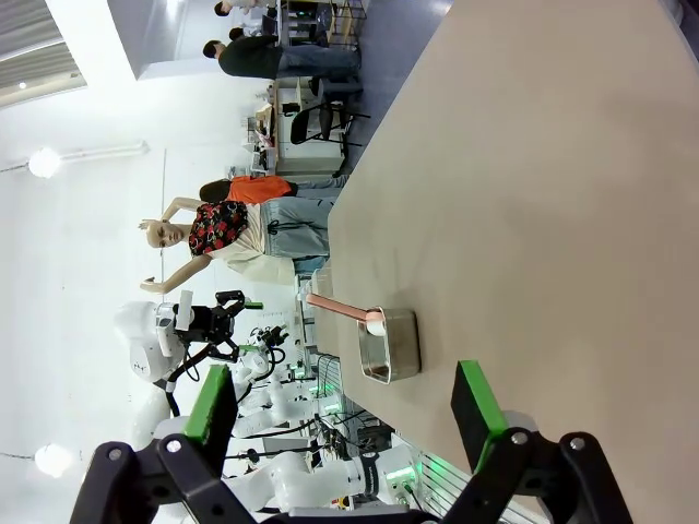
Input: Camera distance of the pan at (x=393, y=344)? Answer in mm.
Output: I'd say 595 millimeters.
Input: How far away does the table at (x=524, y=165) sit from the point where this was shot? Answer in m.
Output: 0.35 meters.
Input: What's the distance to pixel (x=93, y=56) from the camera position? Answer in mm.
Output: 2966 millimeters, roughly.
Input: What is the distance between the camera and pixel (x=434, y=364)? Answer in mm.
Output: Approximately 565 millimeters.
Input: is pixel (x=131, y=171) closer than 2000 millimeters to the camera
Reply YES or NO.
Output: NO.
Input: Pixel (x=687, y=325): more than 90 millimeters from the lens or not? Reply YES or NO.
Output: YES.
